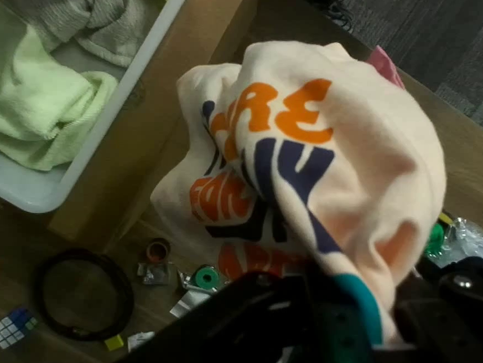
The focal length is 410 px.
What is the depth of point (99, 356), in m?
0.915
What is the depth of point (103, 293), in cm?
88.5
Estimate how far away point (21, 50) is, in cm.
49.5
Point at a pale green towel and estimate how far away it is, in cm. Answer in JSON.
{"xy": [29, 103], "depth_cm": 48.5}
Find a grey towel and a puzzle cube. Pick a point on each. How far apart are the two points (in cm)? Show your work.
Grey towel: at (117, 31), depth: about 51.1 cm
Puzzle cube: at (12, 328), depth: about 84.8 cm
Difference across the image: about 58.8 cm
Depth difference = 84.8 - 51.1 = 33.7 cm
Distance = sqrt(difference across the image^2 + depth difference^2) = sqrt(58.8^2 + 33.7^2) = 67.8 cm
